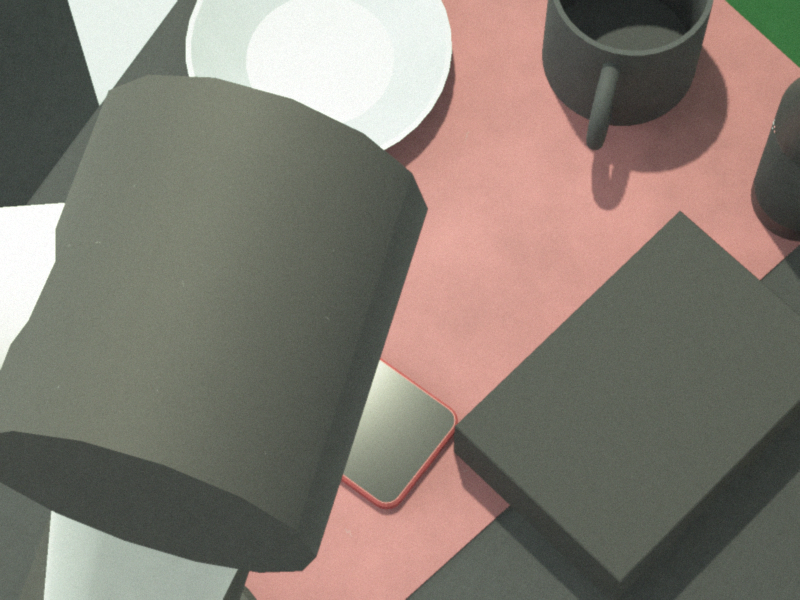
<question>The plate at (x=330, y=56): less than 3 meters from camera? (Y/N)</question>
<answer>Y</answer>
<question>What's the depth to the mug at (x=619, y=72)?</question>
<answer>1.21 meters</answer>
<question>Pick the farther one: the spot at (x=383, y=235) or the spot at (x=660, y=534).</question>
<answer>the spot at (x=660, y=534)</answer>
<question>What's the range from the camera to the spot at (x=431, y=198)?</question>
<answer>1.26 meters</answer>
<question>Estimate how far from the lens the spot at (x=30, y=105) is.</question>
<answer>1.82 meters</answer>
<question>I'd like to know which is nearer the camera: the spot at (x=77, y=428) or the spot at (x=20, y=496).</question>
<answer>the spot at (x=77, y=428)</answer>
